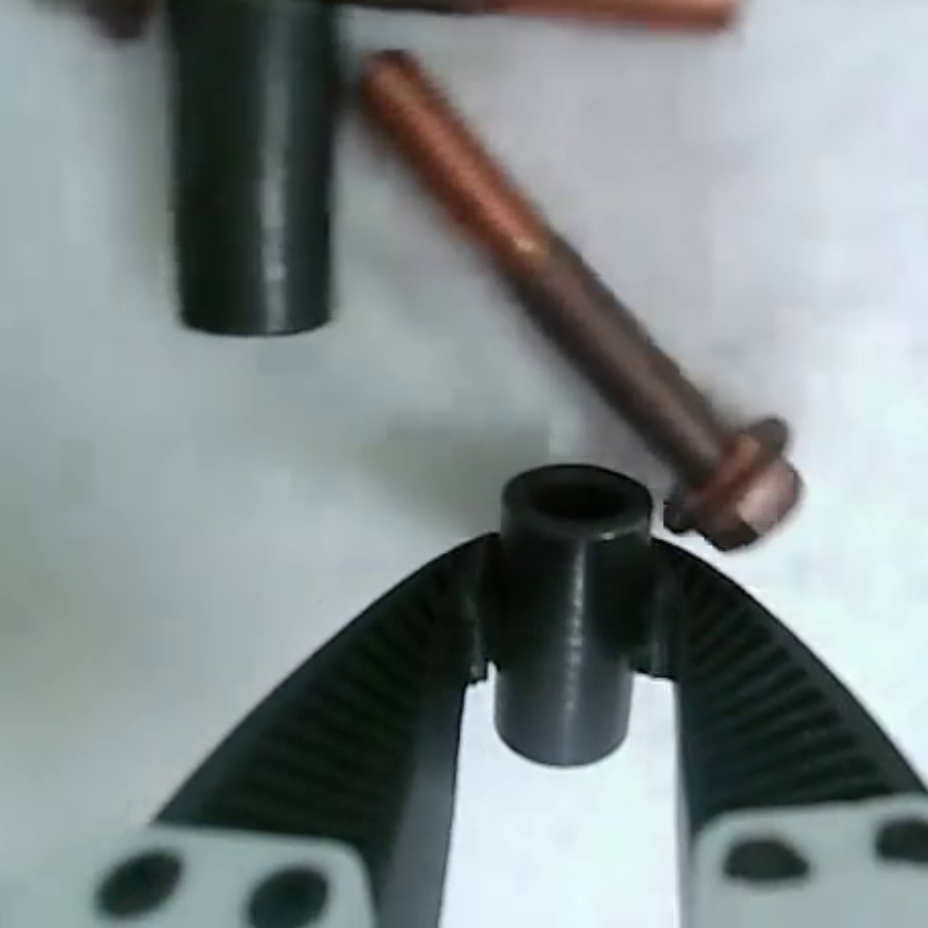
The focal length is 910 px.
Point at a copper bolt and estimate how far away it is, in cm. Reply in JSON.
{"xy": [544, 287], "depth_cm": 11.2}
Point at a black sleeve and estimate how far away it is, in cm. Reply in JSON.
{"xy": [576, 633], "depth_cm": 11.6}
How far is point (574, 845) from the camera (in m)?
0.15
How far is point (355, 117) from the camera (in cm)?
11.4
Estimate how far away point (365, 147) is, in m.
0.11
